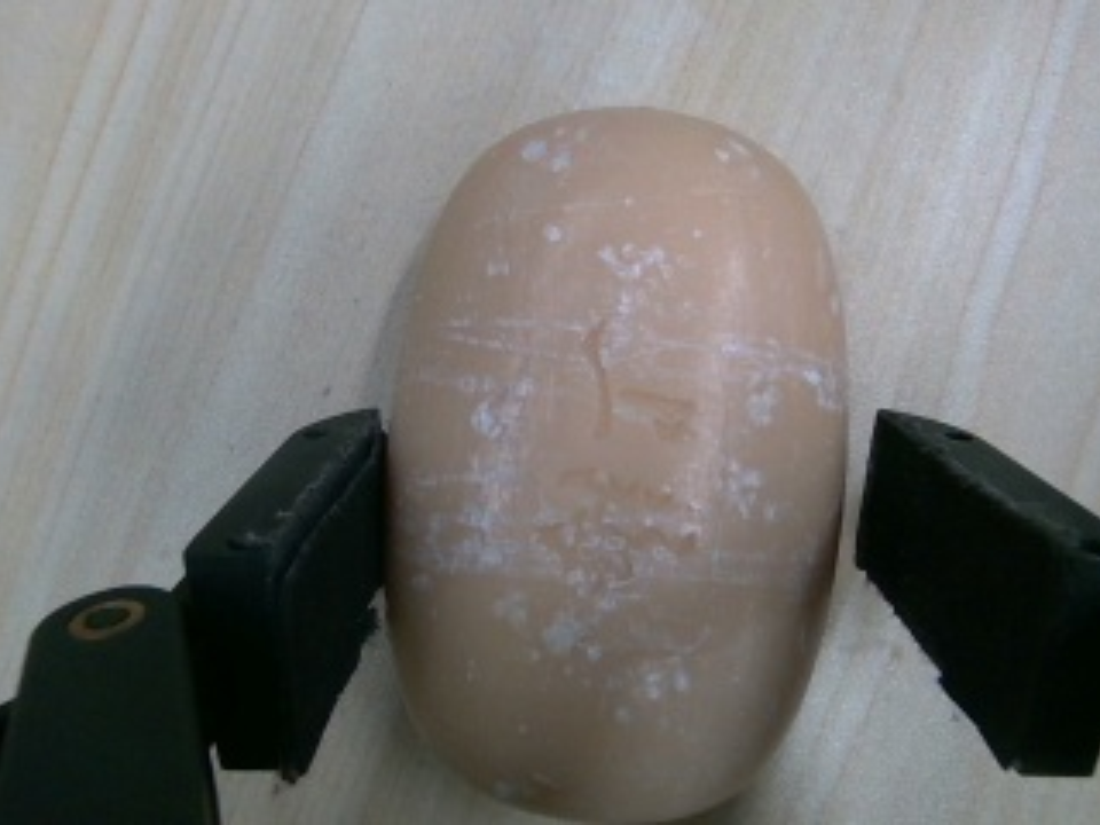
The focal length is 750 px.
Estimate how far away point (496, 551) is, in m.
0.076
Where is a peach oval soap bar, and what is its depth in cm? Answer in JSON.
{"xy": [617, 445], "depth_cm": 7.5}
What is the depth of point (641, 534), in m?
0.074
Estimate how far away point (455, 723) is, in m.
0.079
